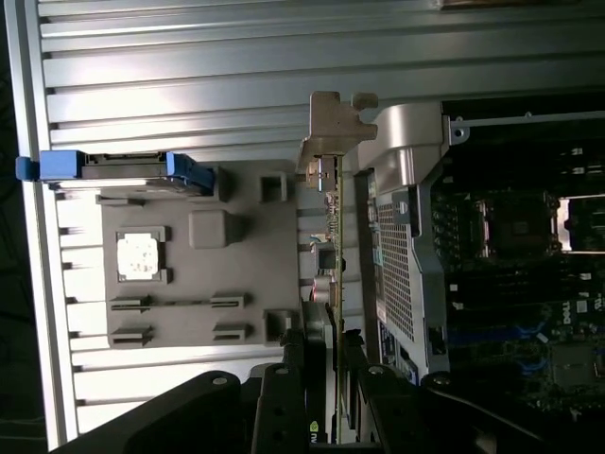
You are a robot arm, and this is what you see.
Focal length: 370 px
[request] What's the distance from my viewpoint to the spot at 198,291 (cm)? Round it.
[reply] 42 centimeters.
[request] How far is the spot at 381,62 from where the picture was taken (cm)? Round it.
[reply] 42 centimeters.
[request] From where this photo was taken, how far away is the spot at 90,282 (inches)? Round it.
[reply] 17 inches.
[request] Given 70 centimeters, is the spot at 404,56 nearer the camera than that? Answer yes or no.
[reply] Yes.
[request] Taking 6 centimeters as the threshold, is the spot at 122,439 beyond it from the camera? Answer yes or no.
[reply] Yes.
